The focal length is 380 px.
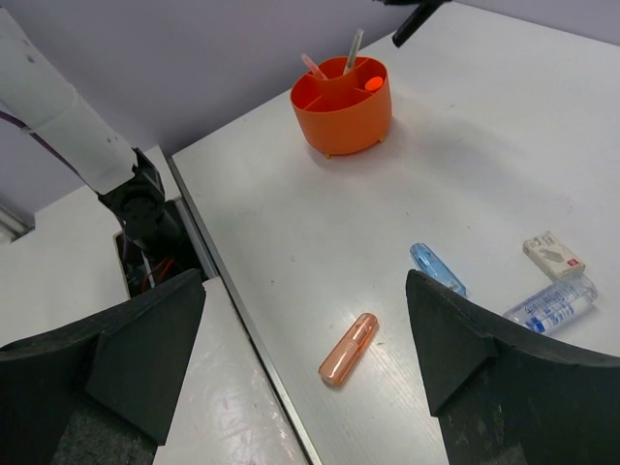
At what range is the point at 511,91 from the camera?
591 mm

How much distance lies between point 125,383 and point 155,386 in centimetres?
1.8

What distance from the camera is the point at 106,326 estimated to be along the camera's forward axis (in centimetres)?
8.7

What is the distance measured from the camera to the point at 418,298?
0.432 feet

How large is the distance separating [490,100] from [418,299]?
56.4 centimetres

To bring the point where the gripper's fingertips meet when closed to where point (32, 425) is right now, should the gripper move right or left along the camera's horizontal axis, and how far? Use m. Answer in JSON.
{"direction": "left", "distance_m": 0.042}

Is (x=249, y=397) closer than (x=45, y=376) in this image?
No

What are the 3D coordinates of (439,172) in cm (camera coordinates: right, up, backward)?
(16.7, 7.8, -52.5)

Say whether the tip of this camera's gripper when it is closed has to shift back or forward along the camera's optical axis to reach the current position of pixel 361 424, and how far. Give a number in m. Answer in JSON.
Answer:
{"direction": "forward", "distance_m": 0.205}

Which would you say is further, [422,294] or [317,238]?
[317,238]

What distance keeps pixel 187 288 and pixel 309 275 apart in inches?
13.78

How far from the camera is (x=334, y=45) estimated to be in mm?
823

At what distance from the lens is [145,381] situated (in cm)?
10.0

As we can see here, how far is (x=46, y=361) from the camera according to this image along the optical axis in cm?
6.4

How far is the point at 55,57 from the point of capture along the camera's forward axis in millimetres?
603

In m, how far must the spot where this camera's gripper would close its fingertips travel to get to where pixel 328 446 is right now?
0.272

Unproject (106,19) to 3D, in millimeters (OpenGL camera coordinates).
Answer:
(-343, 339, -607)

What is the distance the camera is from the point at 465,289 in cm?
40.8

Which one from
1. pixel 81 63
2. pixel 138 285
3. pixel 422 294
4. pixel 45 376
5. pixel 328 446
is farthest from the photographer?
pixel 81 63

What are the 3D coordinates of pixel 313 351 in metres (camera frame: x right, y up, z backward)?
(-0.006, -0.132, -0.413)

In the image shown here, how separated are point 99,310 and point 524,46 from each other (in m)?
0.807

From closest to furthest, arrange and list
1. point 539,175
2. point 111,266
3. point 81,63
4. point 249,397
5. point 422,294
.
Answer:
point 422,294, point 249,397, point 539,175, point 111,266, point 81,63

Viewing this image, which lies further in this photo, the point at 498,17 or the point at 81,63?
the point at 498,17

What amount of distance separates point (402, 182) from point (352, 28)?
0.472 meters

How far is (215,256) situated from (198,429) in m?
0.229

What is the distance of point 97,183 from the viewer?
1.428 ft

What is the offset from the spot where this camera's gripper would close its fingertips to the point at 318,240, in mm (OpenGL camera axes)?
(6, 4, -359)
